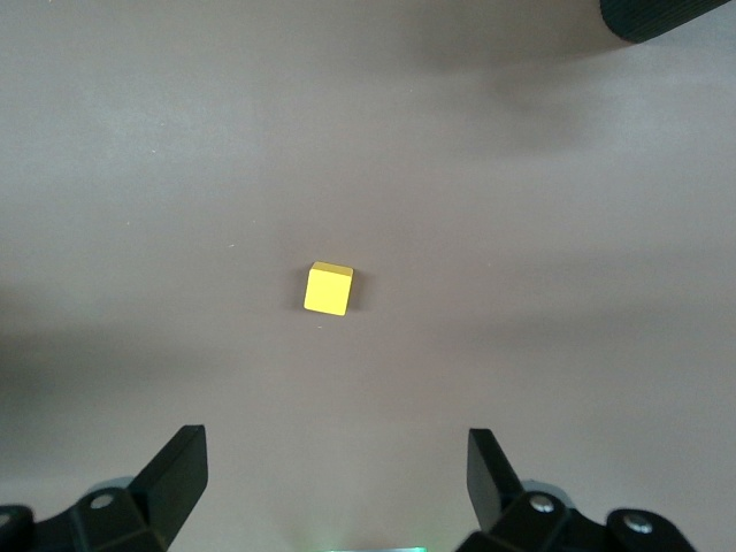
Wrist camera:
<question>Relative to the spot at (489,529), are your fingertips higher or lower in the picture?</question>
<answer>Higher.</answer>
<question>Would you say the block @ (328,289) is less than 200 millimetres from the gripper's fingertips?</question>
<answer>No.</answer>
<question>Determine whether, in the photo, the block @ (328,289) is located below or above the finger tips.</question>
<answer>Above.</answer>
